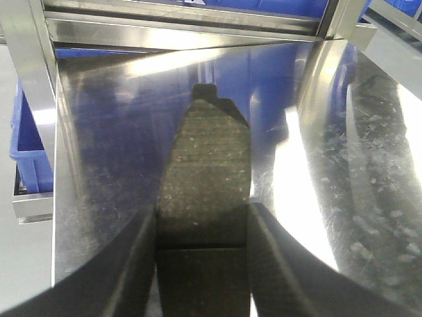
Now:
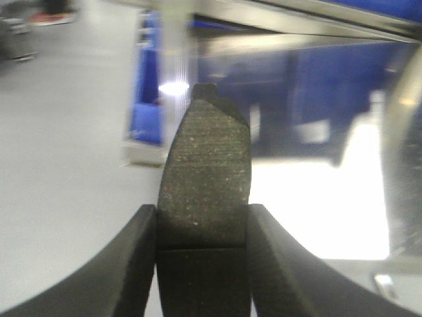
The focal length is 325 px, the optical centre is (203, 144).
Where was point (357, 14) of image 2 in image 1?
[251, 18]
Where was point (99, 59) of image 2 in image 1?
out of view
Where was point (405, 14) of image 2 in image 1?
[300, 11]
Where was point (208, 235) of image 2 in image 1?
moved
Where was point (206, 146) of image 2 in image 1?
moved
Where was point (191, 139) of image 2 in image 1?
moved
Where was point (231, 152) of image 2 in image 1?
moved
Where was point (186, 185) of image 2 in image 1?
moved
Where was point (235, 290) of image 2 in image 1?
moved
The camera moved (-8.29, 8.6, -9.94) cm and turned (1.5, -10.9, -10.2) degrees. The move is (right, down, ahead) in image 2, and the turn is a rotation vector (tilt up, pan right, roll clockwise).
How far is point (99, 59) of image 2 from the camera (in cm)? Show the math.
In image 1: out of view, so can't triangulate
Estimated depth: about 198.8 cm
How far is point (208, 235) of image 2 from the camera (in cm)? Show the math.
In image 1: it moved, so can't triangulate
Estimated depth: about 11.3 cm
